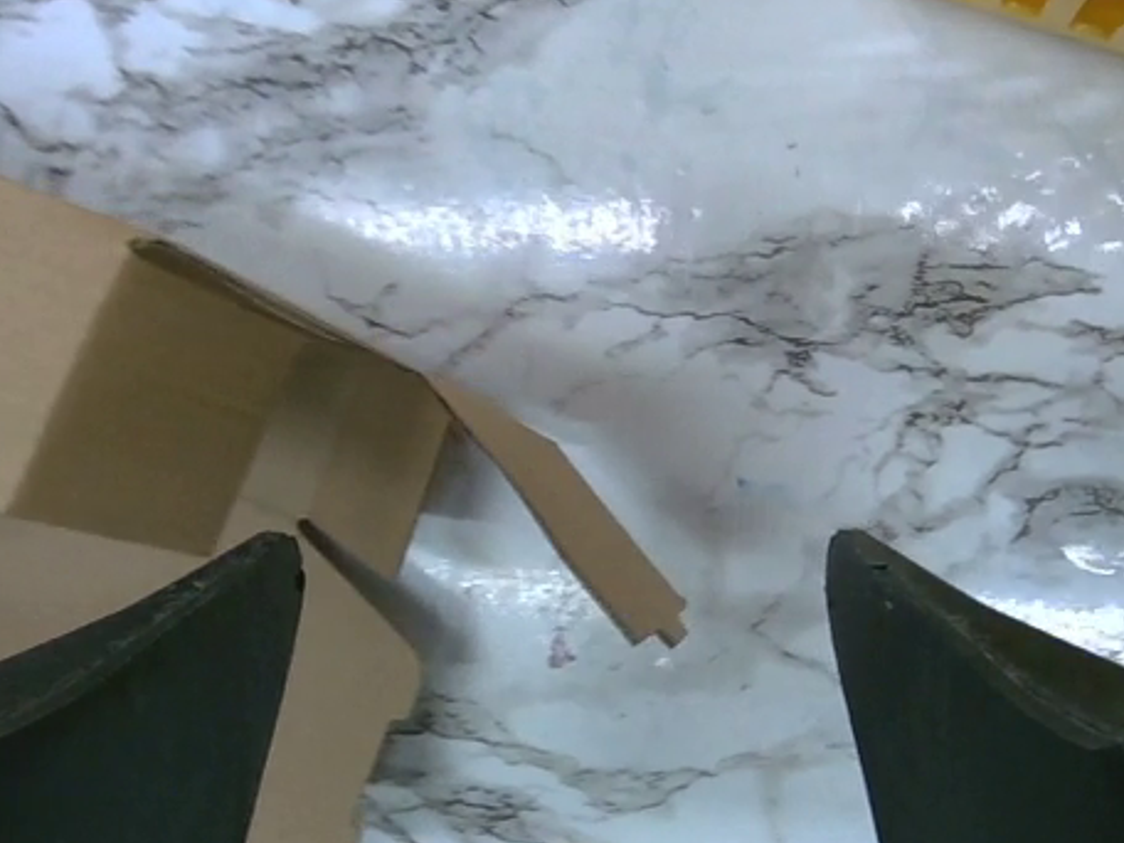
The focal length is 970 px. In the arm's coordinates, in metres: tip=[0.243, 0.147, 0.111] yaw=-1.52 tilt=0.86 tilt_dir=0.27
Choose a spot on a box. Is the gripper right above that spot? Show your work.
Box: pixel (57, 410)
Where the gripper would land: (667, 490)
Offset right in the image ≈ -0.075 m
Offset up in the image ≈ 0.024 m
Image right, in the arm's axes = (cos(yaw), sin(yaw)) = (cos(-1.52), sin(-1.52)) = (0.051, -0.999)
Image up, in the arm's axes = (-sin(yaw), cos(yaw)) = (0.999, 0.051)
Move = offset right × image right + offset up × image up = -0.075 × (0.051, -0.999) + 0.024 × (0.999, 0.051) = (0.020, 0.076) m
Goal = tip + move = (0.243, 0.147) + (0.020, 0.076) = (0.263, 0.223) m
Distance to move = √(0.020² + 0.076²) = 0.079 m
Lined up (within 0.02 m)? 0.079 ≥ 0.02, so no
